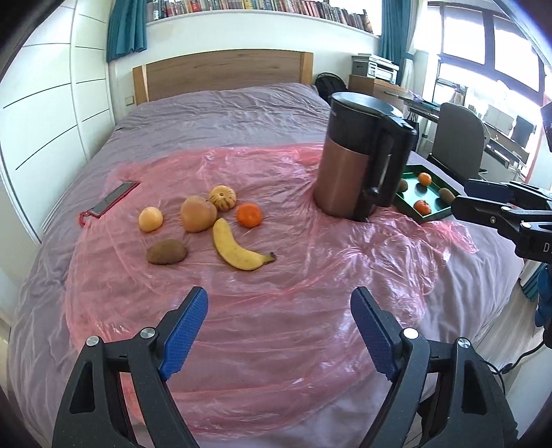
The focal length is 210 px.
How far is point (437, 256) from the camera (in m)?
0.308
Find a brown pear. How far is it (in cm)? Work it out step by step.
Pixel: (198, 214)
Endpoints: (198, 195), (198, 232)
Apparent size = 232 - 195 = 37 px
Physical size ≈ 6.7 cm
Depth = focal length * physical size / apparent size = 210 * 6.7 / 37 = 38.0 cm
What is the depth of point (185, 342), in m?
0.079
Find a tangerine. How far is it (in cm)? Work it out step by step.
Pixel: (248, 214)
Endpoints: (235, 215), (263, 215)
Apparent size = 263 - 235 = 28 px
Physical size ≈ 5.0 cm
Depth = focal length * physical size / apparent size = 210 * 5.0 / 28 = 37.5 cm
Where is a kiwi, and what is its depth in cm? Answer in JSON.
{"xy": [166, 252], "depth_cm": 31.0}
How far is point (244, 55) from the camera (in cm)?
128.4
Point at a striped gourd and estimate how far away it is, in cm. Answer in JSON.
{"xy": [223, 197], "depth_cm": 40.6}
